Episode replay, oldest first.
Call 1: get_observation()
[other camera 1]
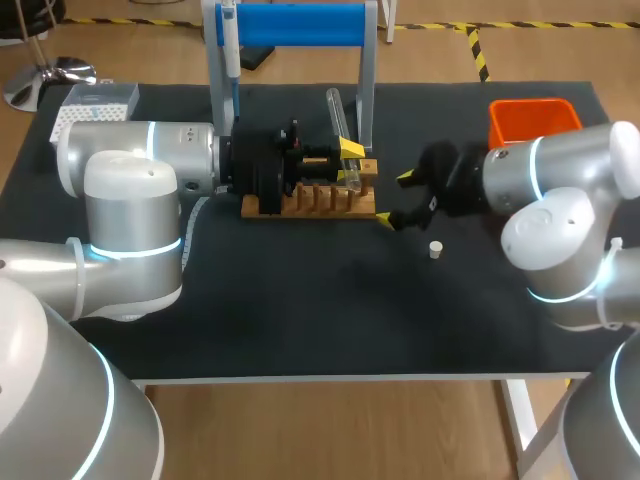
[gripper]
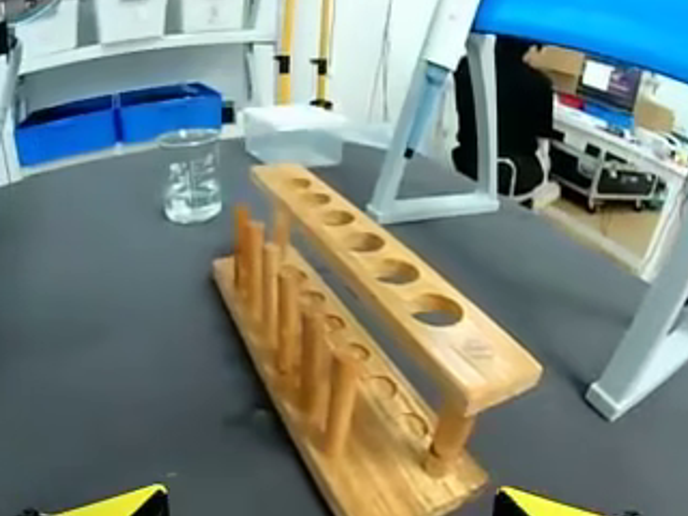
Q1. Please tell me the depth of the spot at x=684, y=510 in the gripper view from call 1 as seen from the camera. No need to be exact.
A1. Along the camera's viewing axis, the spot at x=684, y=510 in the gripper view from call 1 is 0.17 m out.

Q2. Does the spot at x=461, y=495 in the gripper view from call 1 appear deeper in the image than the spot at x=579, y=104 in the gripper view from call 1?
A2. no

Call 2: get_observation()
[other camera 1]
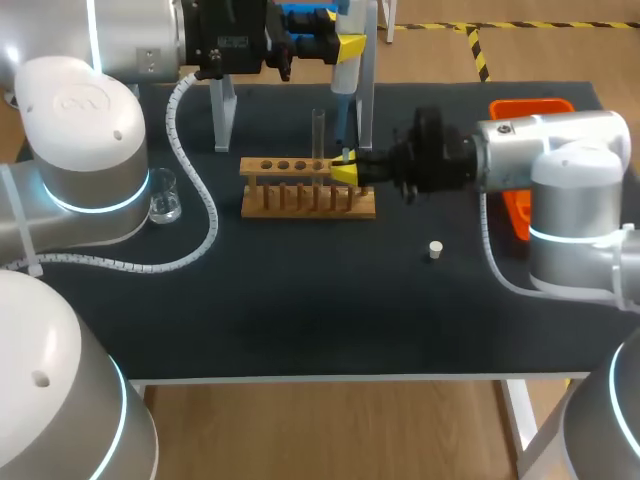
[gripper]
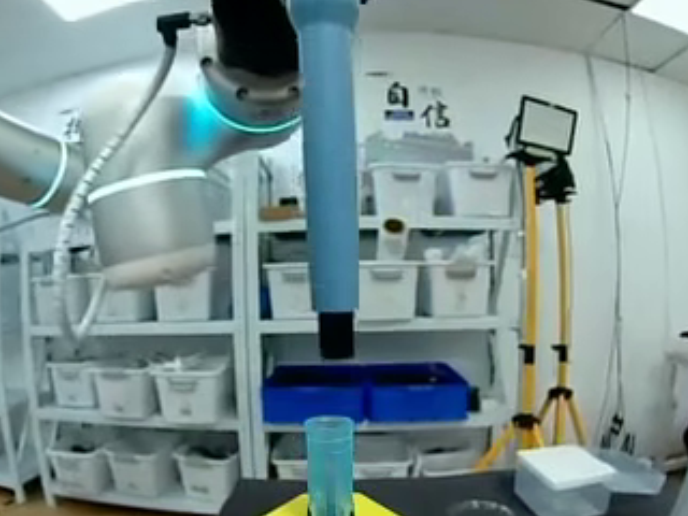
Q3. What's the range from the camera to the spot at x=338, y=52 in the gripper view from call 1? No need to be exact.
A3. The spot at x=338, y=52 in the gripper view from call 1 has a depth from the camera of 2.41 m.

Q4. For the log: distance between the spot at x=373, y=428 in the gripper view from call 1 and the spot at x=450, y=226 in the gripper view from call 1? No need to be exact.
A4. The 3D distance between the spot at x=373, y=428 in the gripper view from call 1 and the spot at x=450, y=226 in the gripper view from call 1 comes to 0.30 m.

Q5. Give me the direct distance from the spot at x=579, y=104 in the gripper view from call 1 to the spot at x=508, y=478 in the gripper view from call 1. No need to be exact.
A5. The Euclidean distance from the spot at x=579, y=104 in the gripper view from call 1 to the spot at x=508, y=478 in the gripper view from call 1 measures 2.13 m.

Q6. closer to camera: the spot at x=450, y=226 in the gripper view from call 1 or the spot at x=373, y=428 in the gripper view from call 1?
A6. Looking at the spot at x=450, y=226 in the gripper view from call 1 and the spot at x=373, y=428 in the gripper view from call 1, the camera sits closer to the spot at x=373, y=428 in the gripper view from call 1.

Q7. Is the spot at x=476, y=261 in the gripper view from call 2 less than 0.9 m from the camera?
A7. no

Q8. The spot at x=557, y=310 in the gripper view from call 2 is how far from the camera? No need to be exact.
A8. The spot at x=557, y=310 in the gripper view from call 2 has a depth from the camera of 2.31 m.

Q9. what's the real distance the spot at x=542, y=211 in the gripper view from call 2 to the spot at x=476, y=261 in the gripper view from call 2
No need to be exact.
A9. As the crow flies, the spot at x=542, y=211 in the gripper view from call 2 to the spot at x=476, y=261 in the gripper view from call 2 is 0.89 m.

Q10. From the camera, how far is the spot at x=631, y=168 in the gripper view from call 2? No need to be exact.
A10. The spot at x=631, y=168 in the gripper view from call 2 sits 2.43 m from the camera.

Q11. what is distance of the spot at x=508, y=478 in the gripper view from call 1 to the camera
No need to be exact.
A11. From the lens, the spot at x=508, y=478 in the gripper view from call 1 is about 0.20 m away.

